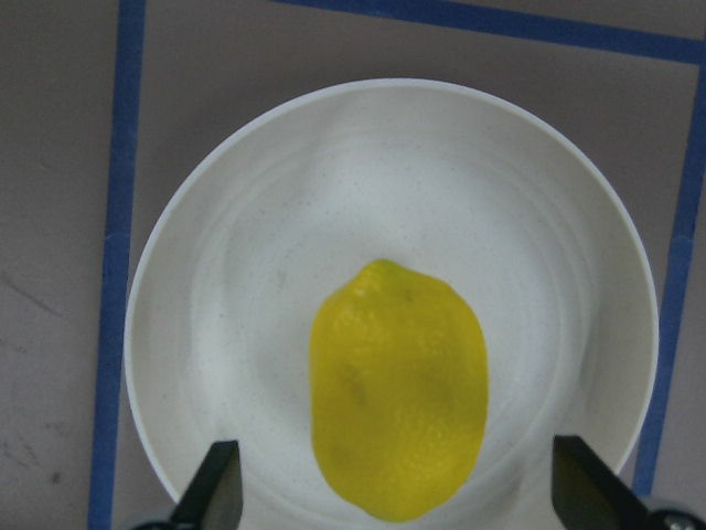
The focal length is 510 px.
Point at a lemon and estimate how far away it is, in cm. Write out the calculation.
Pixel: (398, 359)
Endpoints: (311, 390), (488, 390)
Apparent span = 488 - 311 = 177 px
Actual span ~ 5.5 cm
Distance from the camera = focal length * actual span / apparent span = 510 * 5.5 / 177 = 15.8 cm
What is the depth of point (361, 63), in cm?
20.0
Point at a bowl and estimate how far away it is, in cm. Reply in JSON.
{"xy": [435, 177], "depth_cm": 20.2}
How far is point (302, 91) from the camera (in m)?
0.201
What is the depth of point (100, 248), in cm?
20.4
